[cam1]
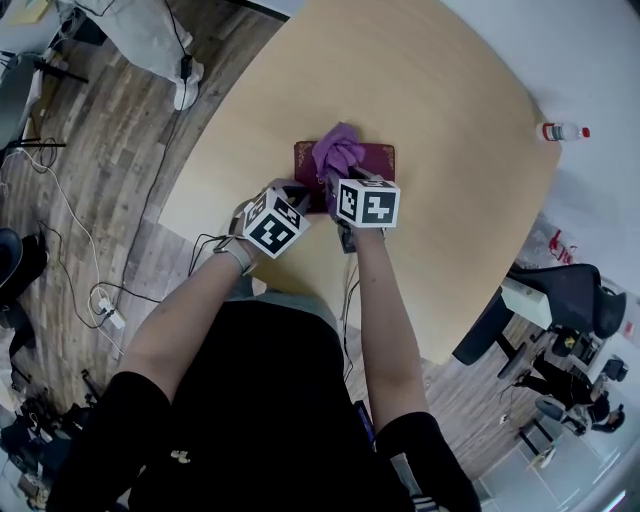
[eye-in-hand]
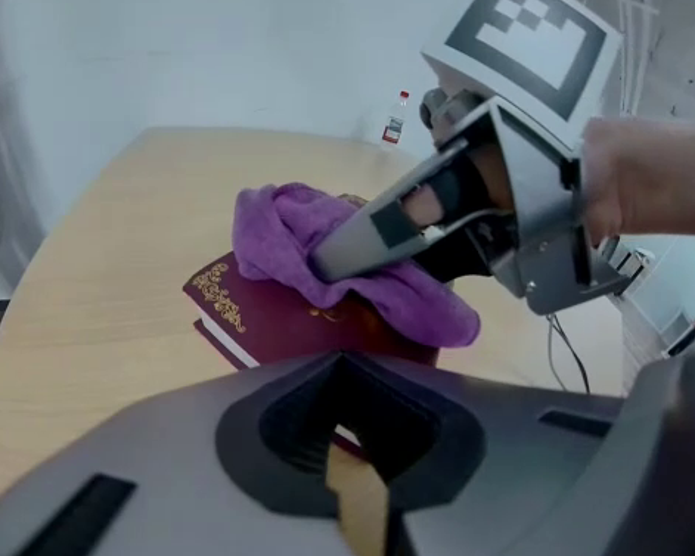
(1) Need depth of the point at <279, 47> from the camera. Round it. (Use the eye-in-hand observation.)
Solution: 17 inches
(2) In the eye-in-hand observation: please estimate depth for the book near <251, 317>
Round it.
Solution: 5 inches
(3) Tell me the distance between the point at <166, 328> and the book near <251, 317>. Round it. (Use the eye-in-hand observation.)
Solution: 3 inches
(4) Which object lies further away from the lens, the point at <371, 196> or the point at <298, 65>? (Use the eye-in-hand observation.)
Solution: The point at <298, 65>
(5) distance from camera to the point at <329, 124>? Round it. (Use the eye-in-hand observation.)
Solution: 28 inches
